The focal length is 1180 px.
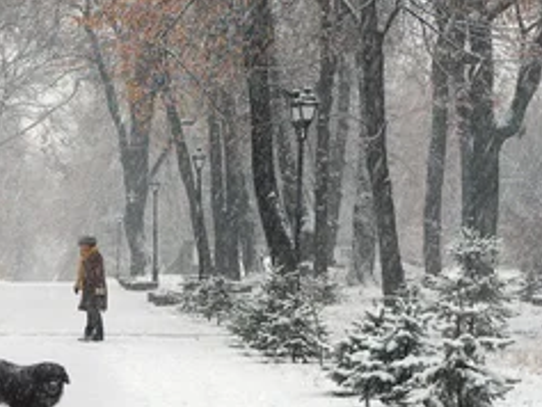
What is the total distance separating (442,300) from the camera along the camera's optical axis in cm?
1049

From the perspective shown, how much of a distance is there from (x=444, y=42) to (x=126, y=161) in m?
21.7

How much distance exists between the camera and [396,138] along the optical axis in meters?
51.9

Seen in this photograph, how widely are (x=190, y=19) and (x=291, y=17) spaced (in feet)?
15.3

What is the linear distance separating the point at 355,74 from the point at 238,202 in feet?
18.2

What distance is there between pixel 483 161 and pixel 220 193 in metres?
8.08

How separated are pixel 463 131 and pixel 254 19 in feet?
28.3

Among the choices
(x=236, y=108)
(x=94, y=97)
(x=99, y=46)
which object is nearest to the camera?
(x=236, y=108)

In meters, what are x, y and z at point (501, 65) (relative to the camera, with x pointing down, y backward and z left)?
(-3.19, -27.76, -5.30)

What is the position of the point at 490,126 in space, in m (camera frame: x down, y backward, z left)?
(-1.54, -24.23, -4.41)

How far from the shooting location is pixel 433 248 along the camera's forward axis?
100 ft

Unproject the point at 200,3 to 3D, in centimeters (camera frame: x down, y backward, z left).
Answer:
(-354, -2085, 126)

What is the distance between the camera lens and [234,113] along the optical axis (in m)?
27.7

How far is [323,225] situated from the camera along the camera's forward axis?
2647 cm

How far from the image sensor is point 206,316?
25.1 metres

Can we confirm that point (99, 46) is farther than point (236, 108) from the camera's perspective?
Yes

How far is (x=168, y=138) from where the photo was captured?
43.3 metres

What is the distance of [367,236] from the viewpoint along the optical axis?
3183cm

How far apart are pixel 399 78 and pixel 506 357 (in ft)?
103

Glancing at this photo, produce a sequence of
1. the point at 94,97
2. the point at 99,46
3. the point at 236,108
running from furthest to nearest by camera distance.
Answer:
1. the point at 94,97
2. the point at 99,46
3. the point at 236,108

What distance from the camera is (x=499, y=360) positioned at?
15.8 m
